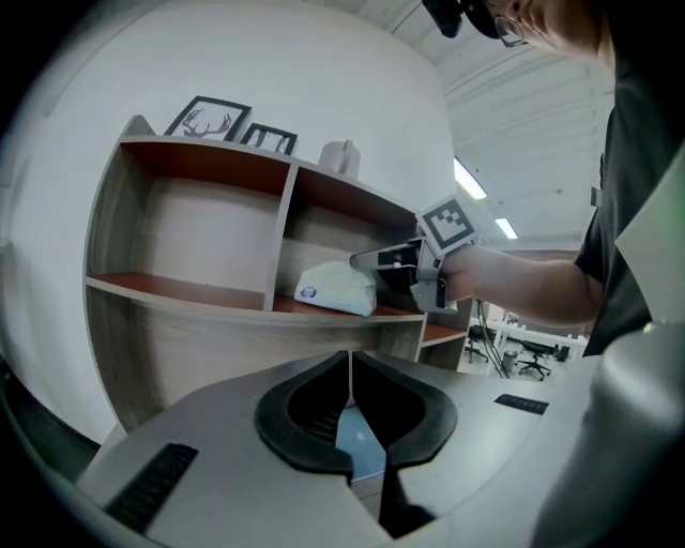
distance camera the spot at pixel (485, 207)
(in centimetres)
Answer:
242.3 centimetres.
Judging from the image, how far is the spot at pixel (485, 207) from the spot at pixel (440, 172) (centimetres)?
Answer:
311.3 centimetres.
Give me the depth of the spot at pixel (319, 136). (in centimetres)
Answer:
32.9 centimetres.
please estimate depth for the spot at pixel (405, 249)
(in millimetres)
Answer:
222 millimetres.
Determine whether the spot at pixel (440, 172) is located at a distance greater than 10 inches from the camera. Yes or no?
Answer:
Yes.
